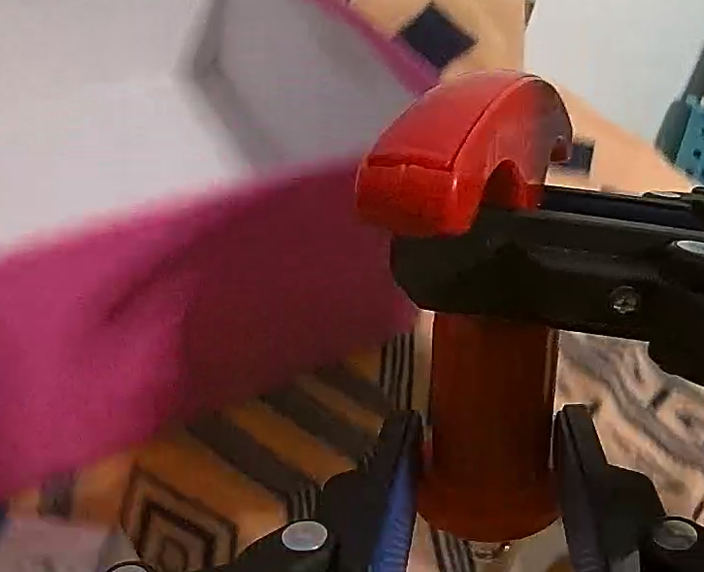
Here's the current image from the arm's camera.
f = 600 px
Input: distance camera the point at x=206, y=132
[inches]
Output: 13.1 in from the camera.
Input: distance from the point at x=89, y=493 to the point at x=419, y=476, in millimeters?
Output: approx 135 mm
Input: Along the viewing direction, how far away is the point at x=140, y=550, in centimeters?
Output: 17.7 cm from the camera.
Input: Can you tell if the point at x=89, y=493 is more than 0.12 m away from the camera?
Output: yes
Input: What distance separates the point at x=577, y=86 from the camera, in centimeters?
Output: Roughly 65.9 cm.
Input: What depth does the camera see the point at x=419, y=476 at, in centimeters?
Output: Maybe 11.4 cm.
